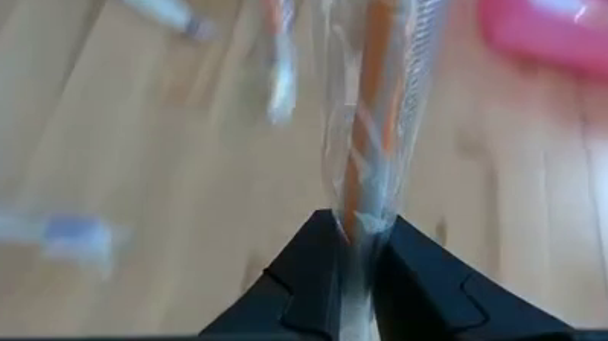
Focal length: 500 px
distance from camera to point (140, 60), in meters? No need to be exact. 0.32
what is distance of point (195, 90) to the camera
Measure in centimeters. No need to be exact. 33
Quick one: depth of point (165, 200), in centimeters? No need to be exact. 29
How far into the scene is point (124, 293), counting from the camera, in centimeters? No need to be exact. 27
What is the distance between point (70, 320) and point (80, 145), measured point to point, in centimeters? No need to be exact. 10
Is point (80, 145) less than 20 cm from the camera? No
